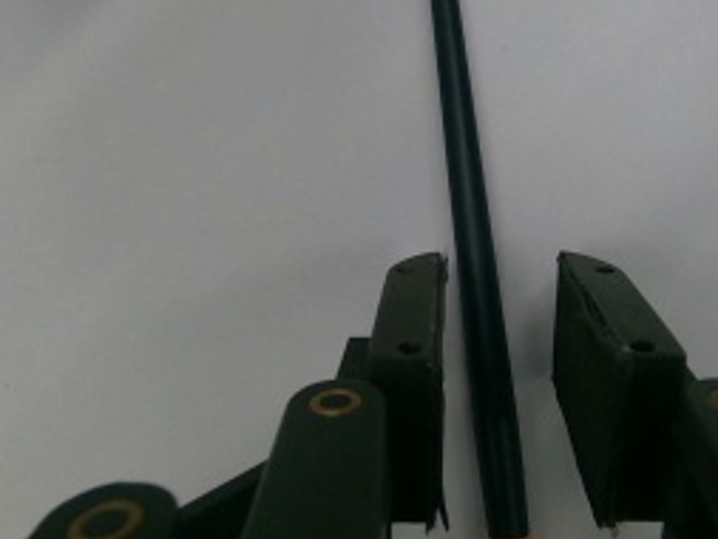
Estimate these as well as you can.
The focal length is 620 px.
Quick one: depth of point <21, 78>?
13.8 cm
distance camera point <256, 299>
12.5 cm
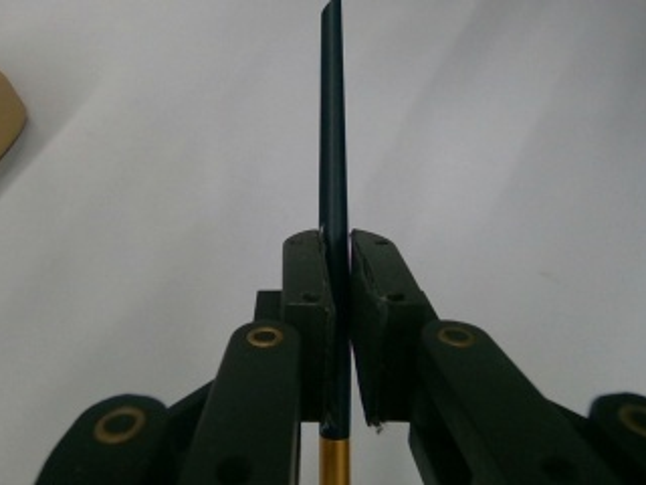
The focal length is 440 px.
Quick one: depth of point <346, 427>?
8.9 cm
distance camera point <231, 134>
20.3 cm
